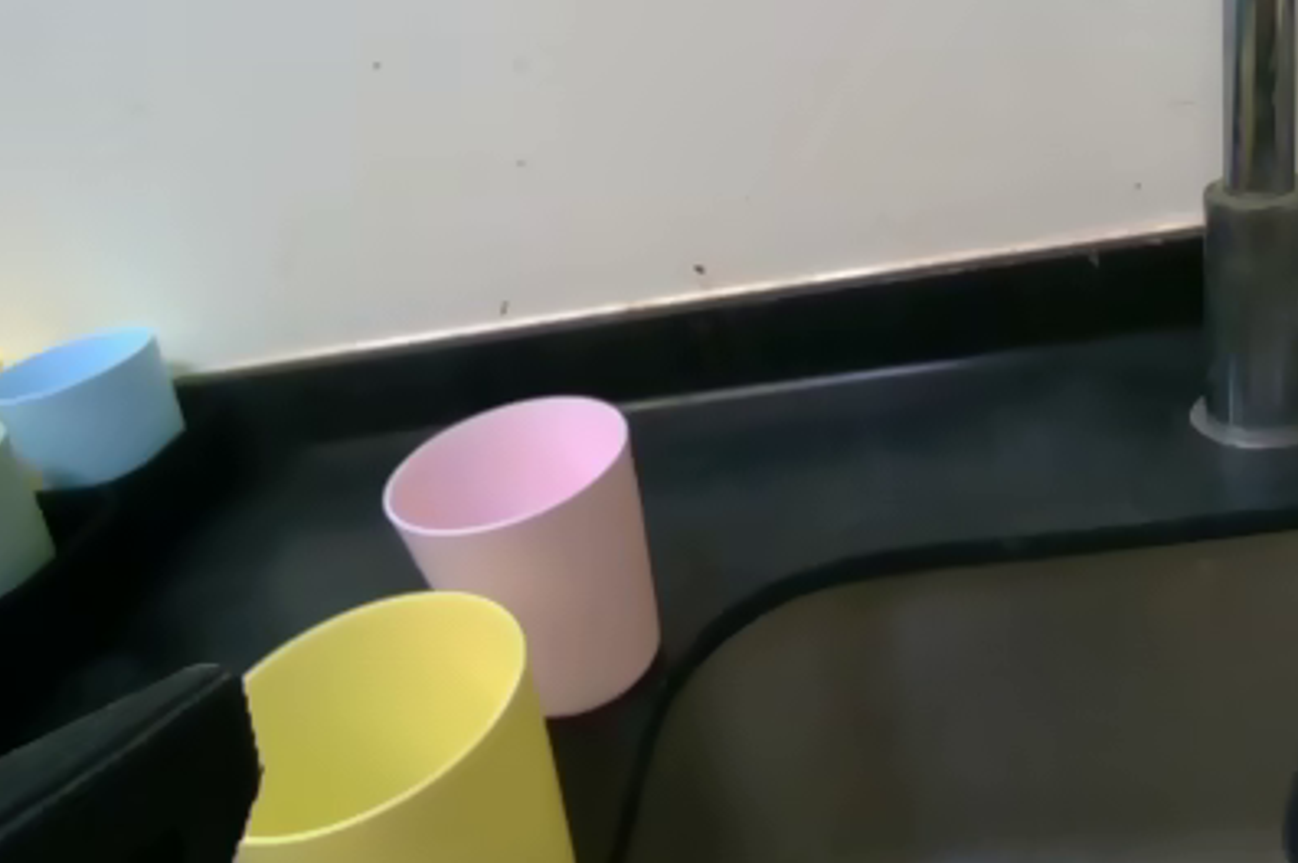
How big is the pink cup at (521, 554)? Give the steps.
Physical size ≈ 10.1 cm
Opposite edges: (496, 409), (549, 715)
Size in pixels = √((549 - 496)² + (715 - 409)²) = 311 px
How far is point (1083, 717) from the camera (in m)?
0.409
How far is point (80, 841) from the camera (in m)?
0.073
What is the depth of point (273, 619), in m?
0.429
